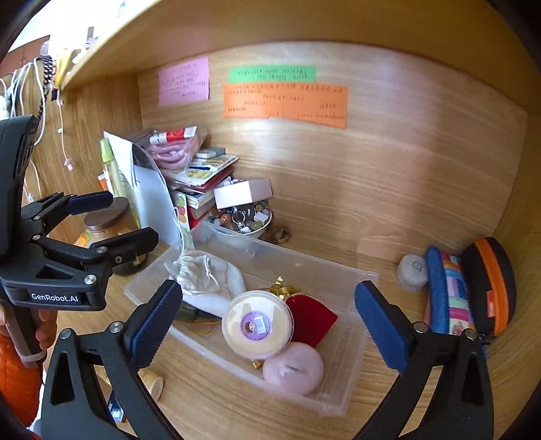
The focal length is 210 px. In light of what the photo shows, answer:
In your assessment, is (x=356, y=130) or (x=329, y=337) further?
(x=356, y=130)

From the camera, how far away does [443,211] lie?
24.3 cm

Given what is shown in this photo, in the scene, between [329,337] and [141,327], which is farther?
[329,337]

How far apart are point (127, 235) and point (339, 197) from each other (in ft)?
0.979

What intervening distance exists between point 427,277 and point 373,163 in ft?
0.668

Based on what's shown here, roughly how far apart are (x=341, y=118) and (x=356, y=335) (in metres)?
0.296

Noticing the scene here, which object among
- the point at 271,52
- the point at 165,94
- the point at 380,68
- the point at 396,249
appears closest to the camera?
the point at 380,68

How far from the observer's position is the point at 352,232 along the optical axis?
1.122ft

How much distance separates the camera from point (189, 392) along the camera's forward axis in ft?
0.549

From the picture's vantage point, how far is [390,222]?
0.301m

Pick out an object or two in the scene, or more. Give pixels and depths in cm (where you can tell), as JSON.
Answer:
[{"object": "red pouch", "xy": [313, 320], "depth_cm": 22.3}, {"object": "cream round tin", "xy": [257, 325], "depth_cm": 17.9}, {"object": "blue pencil case", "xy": [446, 294]}, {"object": "black-orange case", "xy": [490, 284]}, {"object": "bin", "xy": [304, 257], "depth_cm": 24.8}, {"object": "white round box", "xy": [411, 272], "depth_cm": 27.4}]

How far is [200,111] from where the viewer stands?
343mm

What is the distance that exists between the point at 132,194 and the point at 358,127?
436 millimetres

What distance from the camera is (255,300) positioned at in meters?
0.190

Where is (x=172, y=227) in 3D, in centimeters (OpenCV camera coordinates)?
(-16.8, 0.5, 34.8)

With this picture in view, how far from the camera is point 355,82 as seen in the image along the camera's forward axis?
0.710 ft

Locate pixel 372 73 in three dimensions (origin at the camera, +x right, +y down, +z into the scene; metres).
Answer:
(0.141, -0.201, 0.197)

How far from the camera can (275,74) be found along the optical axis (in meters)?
0.255
